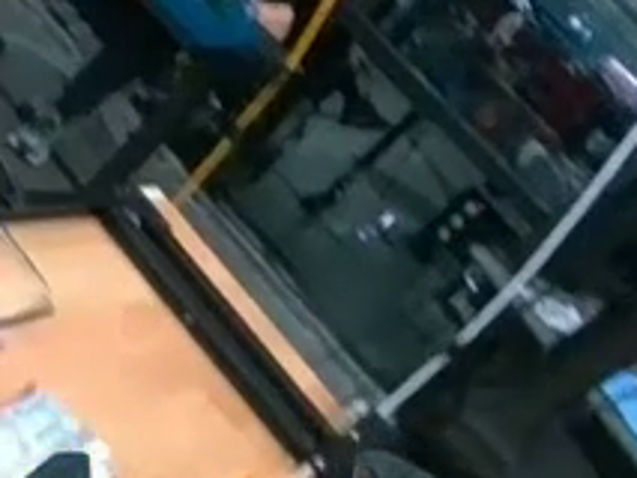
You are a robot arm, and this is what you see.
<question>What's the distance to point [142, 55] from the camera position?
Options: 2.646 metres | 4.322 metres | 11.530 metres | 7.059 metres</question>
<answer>2.646 metres</answer>
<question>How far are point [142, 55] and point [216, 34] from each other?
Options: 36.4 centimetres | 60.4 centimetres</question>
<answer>60.4 centimetres</answer>
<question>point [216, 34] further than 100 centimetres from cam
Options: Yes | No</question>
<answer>Yes</answer>
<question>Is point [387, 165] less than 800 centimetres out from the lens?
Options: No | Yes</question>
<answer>Yes</answer>
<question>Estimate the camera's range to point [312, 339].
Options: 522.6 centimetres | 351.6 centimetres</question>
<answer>351.6 centimetres</answer>
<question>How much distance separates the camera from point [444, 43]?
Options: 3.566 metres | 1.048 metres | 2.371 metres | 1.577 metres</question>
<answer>3.566 metres</answer>
